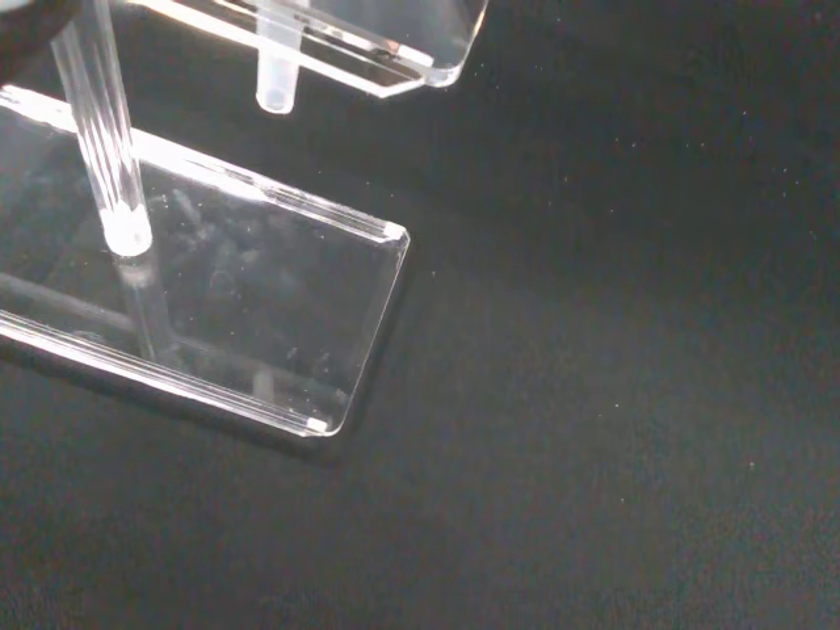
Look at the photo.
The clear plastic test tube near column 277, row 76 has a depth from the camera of 20 cm.
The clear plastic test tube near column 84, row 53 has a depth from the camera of 21 cm.
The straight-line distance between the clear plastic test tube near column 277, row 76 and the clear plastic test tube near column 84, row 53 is 5 cm.
